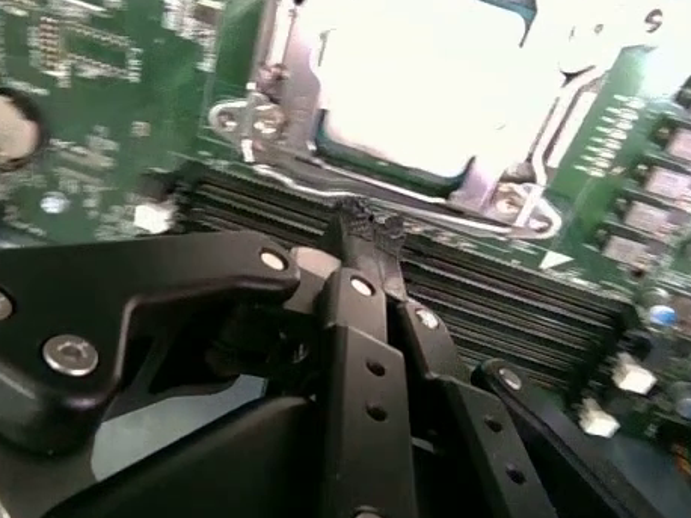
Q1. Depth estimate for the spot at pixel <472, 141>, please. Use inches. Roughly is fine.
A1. Roughly 6 in.

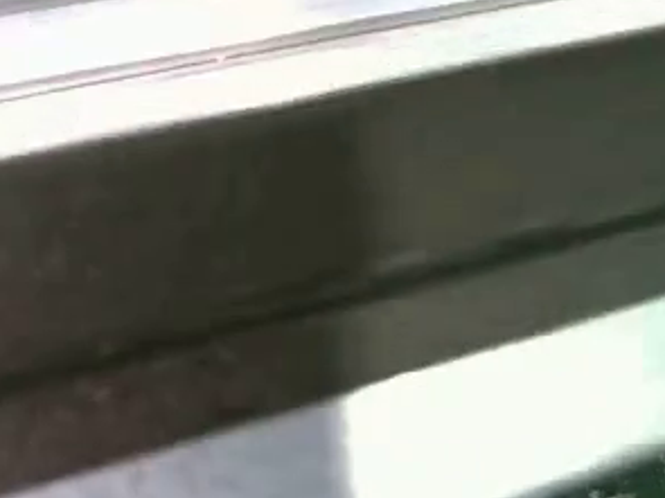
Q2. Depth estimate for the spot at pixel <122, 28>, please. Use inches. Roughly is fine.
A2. Roughly 8 in.

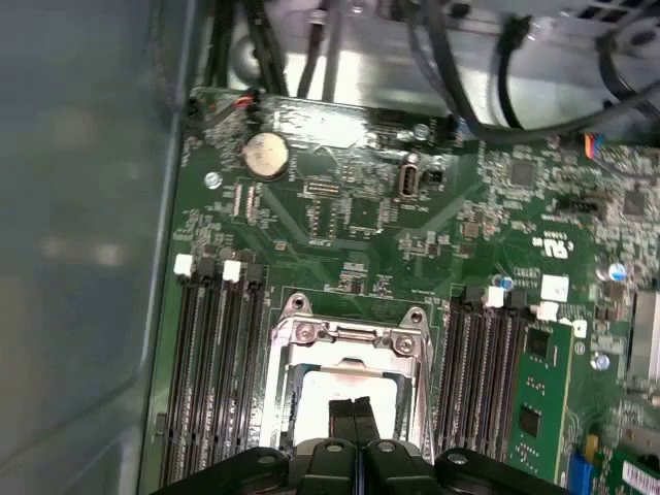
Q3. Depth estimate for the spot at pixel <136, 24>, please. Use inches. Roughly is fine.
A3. Roughly 6 in.

